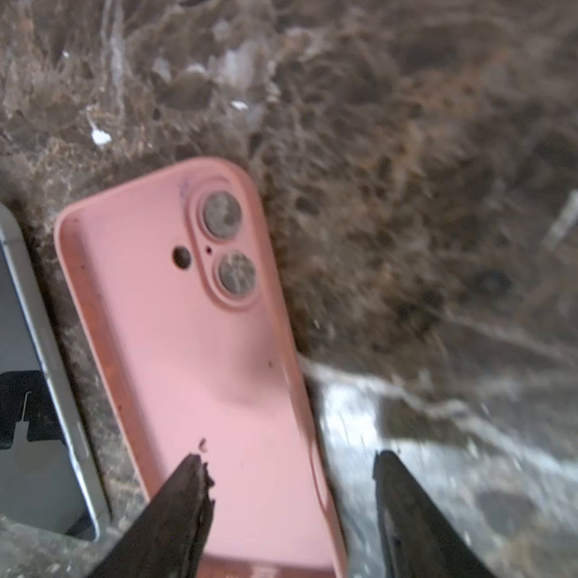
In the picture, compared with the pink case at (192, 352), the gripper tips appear lower.
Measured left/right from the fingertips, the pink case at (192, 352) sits 3.3 cm left.
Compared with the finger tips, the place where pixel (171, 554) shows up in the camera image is lower.
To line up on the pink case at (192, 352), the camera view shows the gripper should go up.
